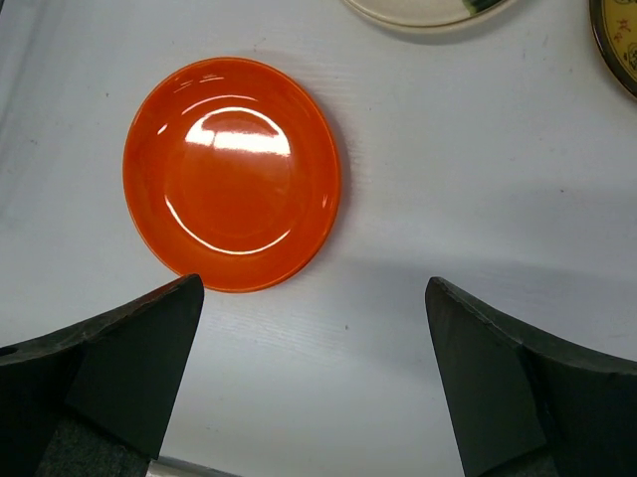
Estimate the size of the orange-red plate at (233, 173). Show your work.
Real size ~ 15.6 cm
Edge pixels: (189, 64), (273, 286)
Size in the image = sqrt((273 - 189)**2 + (286 - 64)**2) = 237 px
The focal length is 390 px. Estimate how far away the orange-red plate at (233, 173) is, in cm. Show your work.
Depth = focal length * real size / size in the image = 390 * 15.6 / 237 = 25.7 cm
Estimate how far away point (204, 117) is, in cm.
26.8
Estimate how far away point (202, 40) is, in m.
0.266
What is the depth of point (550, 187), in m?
0.235
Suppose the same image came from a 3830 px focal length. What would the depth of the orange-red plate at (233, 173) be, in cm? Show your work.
Depth = focal length * real size / size in the image = 3830 * 15.6 / 237 = 252.1 cm
